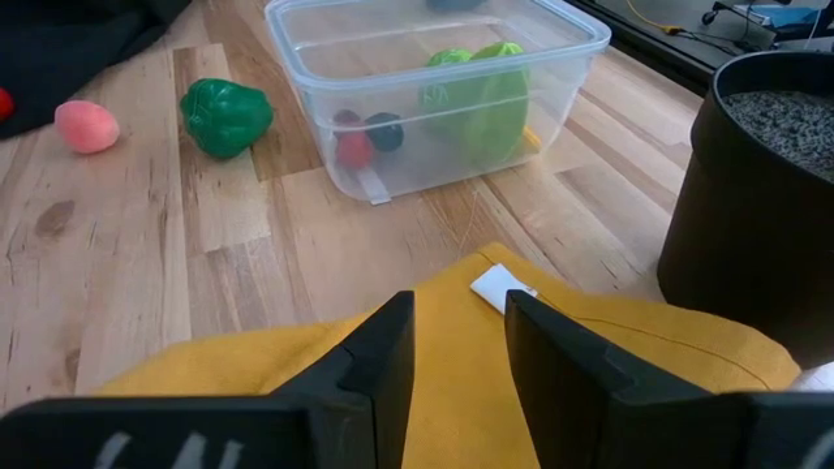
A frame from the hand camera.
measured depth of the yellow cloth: 16.1cm
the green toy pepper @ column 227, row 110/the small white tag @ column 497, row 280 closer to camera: The small white tag
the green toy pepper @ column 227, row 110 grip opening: 4.7cm
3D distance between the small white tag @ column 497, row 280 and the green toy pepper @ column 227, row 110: 18.9cm
